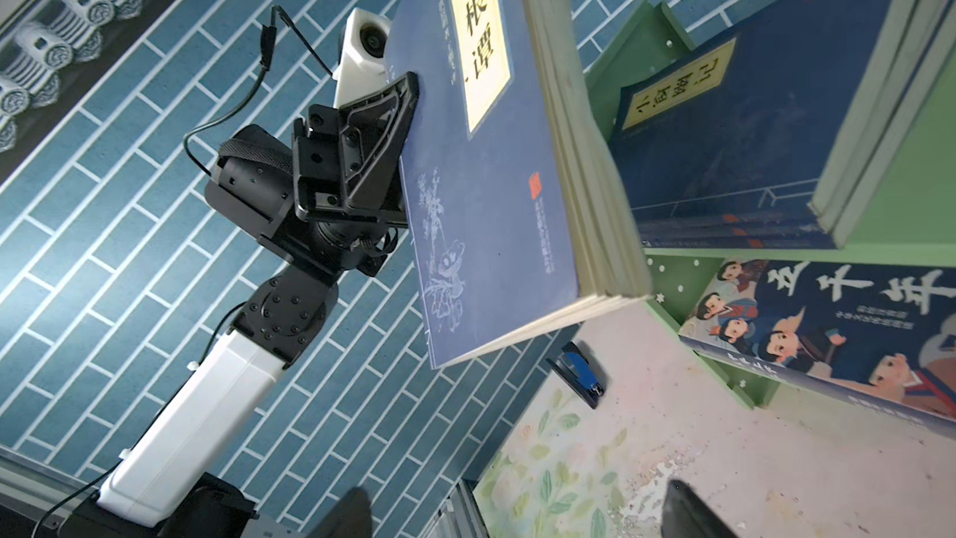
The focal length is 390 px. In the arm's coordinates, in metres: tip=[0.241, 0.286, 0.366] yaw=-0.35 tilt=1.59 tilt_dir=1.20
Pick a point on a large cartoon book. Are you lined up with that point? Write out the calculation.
Large cartoon book: at (870, 328)
Where the gripper would land if lowered straight down: below the picture
Offset right in the picture ≈ 0.133 m
Offset up in the picture ≈ 0.145 m
Picture right, in the arm's axes = (cos(yaw), sin(yaw)) = (cos(-0.35), sin(-0.35)) = (0.939, -0.343)
Picture up, in the arm's axes = (-sin(yaw), cos(yaw)) = (0.343, 0.939)
Move = offset right × picture right + offset up × picture up = 0.133 × (0.939, -0.343) + 0.145 × (0.343, 0.939) = (0.175, 0.091) m
Target = tip + move = (0.241, 0.286) + (0.175, 0.091) = (0.416, 0.377) m
Length of the move = √(0.175² + 0.091²) = 0.197 m
Lined up (within 0.02 m)? 0.197 ≥ 0.02, so no
